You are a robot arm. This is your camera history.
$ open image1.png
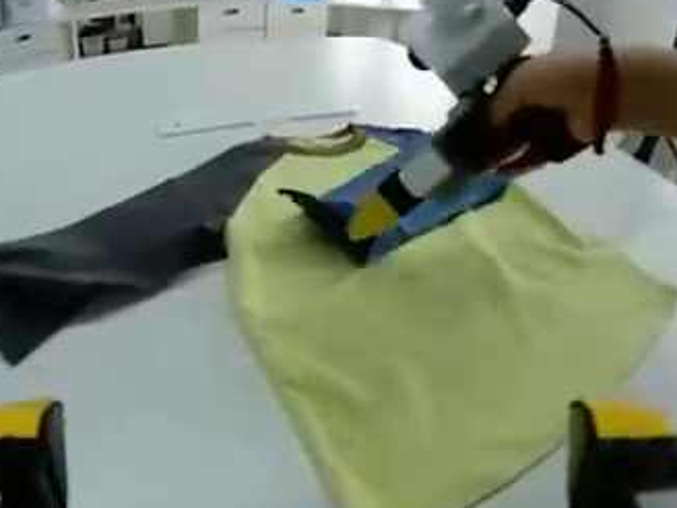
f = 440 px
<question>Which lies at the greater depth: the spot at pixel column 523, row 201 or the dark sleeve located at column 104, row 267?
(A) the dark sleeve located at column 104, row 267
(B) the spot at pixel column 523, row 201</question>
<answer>(B)</answer>
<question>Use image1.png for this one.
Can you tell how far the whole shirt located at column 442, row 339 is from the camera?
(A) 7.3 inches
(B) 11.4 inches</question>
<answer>(B)</answer>
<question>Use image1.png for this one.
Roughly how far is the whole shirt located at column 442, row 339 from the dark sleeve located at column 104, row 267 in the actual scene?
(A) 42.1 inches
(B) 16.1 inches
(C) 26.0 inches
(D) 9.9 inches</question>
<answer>(D)</answer>
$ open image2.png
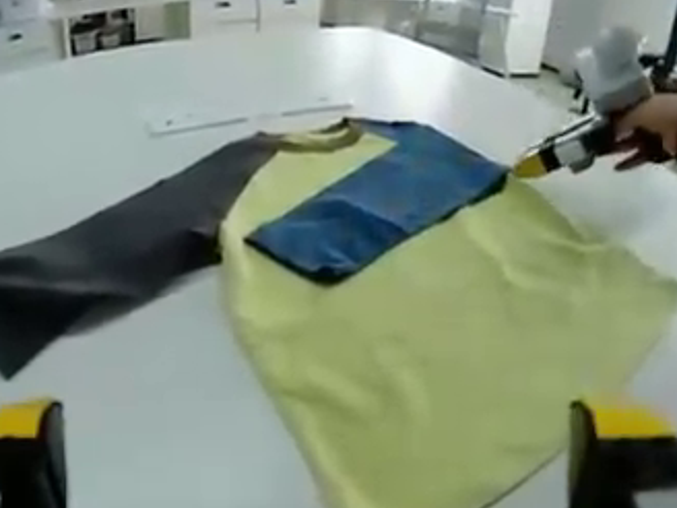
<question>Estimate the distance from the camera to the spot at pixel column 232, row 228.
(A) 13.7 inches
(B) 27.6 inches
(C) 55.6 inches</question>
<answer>(A)</answer>
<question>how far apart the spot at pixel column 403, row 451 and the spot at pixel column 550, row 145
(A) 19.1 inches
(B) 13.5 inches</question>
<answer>(B)</answer>
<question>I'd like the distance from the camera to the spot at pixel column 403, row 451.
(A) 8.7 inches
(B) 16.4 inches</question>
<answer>(A)</answer>
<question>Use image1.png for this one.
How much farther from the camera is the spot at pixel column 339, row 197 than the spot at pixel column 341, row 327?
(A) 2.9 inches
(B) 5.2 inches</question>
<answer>(B)</answer>
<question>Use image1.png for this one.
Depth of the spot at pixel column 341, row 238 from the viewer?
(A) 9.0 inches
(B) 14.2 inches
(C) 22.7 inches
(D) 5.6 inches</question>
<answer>(B)</answer>
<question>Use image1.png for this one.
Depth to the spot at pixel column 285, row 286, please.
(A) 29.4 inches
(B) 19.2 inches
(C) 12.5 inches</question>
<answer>(C)</answer>
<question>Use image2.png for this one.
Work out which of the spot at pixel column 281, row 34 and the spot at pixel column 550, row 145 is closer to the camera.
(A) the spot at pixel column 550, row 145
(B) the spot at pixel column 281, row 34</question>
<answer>(A)</answer>
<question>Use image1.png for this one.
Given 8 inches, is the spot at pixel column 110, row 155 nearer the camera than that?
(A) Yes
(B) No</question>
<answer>(B)</answer>
